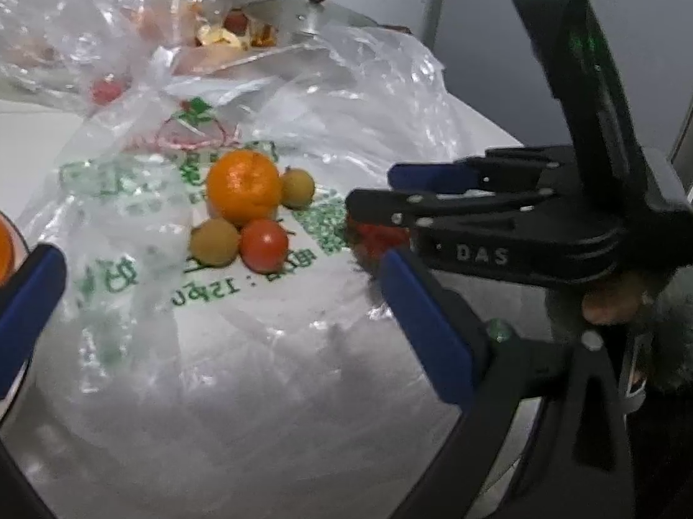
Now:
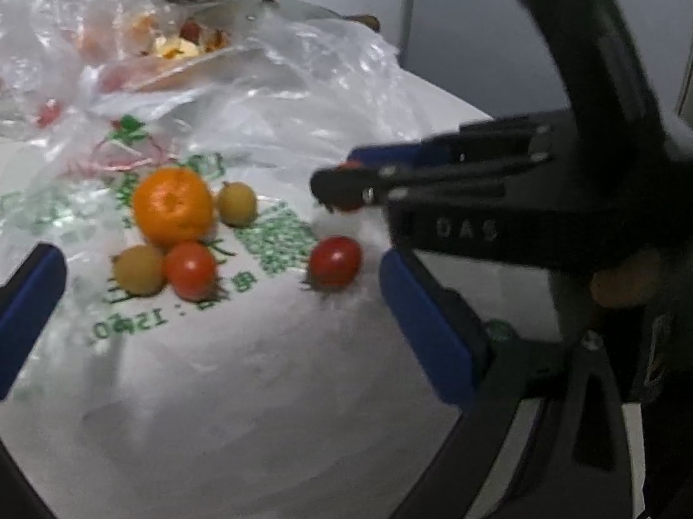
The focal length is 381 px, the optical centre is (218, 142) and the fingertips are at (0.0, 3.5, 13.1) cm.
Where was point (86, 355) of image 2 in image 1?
[164, 320]
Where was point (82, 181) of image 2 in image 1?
[149, 156]
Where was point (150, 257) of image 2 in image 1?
[226, 230]
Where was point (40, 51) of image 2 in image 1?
[101, 26]
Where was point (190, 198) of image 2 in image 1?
[266, 178]
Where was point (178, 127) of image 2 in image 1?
[243, 113]
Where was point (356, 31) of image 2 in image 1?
[408, 43]
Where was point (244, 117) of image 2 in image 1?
[302, 109]
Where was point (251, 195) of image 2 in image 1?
[310, 181]
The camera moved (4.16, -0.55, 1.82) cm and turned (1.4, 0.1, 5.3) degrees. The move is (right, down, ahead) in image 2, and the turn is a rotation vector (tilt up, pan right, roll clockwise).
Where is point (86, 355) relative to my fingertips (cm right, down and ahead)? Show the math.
In image 1: (164, 320)
Lens distortion: too large to triangulate
Depth ≈ 14.6 cm
Right of the camera ≈ -6.0 cm
Down from the camera ≈ 9.7 cm
From the fingertips = (right, down, depth) - fingertips = (-6.0, 9.7, 14.6) - (0.0, 3.5, 13.1) = (-6.0, 6.2, 1.5) cm
Between the fingers? no
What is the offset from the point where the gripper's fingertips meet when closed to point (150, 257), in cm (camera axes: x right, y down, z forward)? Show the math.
In image 1: (226, 230)
Lens distortion: small
Corrected for the turn = (226, 230) rotated by (-1.4, -0.1, -5.3) degrees = (234, 239)
Disparity in x = 234 - 150 = 84 px
Pixels from centre = 234 - 218 = 16 px
Depth = (focal length · move right - pixels from centre · move ahead) / disparity = (381 · 4.16 - 16 · 1.82) / 84 = (1584.96 - 29.12) / 84 = 1555.84 / 84 = 18.5 cm
Right of the camera ≈ -3.5 cm
Down from the camera ≈ 5.8 cm
From the fingertips = (right, down, depth) - fingertips = (-3.5, 5.8, 18.5) - (0.0, 3.5, 13.1) = (-3.5, 2.3, 5.4) cm
Between the fingers? no
